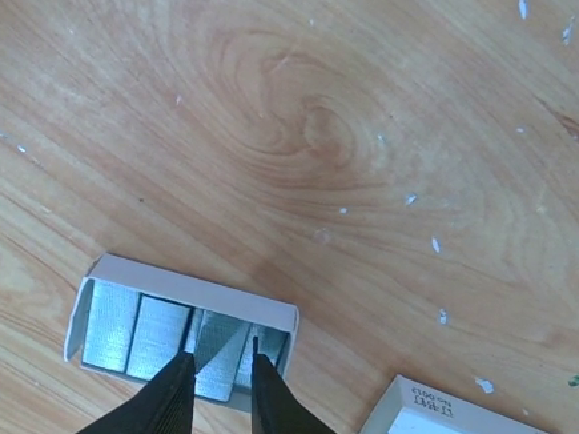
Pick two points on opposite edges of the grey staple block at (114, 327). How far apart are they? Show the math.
Real size ≈ 1.1 cm
Edges: (89, 322), (130, 331)
Size in the image = √((130 - 89)² + (331 - 322)²) = 42 px
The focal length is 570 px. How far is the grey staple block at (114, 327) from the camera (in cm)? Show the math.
Depth = focal length · real size / size in the image = 570 · 1.1 / 42 = 14.9 cm
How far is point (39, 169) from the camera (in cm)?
14.6
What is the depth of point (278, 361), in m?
0.153
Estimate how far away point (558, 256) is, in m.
0.141
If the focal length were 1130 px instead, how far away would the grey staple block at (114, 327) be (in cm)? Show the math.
Depth = focal length · real size / size in the image = 1130 · 1.1 / 42 = 29.6 cm
